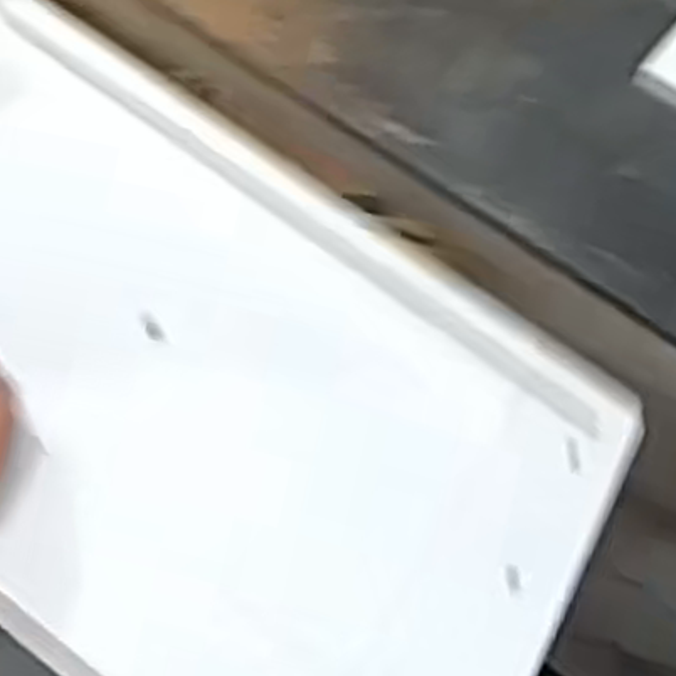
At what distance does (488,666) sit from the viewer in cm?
34.9

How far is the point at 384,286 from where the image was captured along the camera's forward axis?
45.6cm

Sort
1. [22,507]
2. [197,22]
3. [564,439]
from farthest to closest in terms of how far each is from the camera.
[197,22] > [564,439] > [22,507]

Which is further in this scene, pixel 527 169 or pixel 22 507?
pixel 527 169

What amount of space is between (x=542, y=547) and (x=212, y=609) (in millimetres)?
113

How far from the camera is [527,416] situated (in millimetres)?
437

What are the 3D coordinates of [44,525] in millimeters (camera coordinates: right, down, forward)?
(-76, 49, 322)

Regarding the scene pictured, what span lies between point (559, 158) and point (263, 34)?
147mm

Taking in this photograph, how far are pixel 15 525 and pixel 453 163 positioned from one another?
0.314 m

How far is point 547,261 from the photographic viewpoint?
566 millimetres

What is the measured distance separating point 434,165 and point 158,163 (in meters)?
0.165

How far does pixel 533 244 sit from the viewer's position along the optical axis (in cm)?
56.6

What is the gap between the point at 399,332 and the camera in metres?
0.449

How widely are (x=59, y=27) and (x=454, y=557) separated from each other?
0.246 metres

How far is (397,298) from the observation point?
45.5cm

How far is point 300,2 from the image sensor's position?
59.5 cm

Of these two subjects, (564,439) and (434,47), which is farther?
(434,47)

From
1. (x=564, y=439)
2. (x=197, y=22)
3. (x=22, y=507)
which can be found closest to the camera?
(x=22, y=507)

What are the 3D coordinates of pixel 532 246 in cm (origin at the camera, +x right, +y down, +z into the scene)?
(8.4, -4.1, 56.6)

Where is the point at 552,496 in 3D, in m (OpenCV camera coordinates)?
(0.066, 0.049, 0.413)

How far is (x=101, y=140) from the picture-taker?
438mm

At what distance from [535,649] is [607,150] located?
287mm
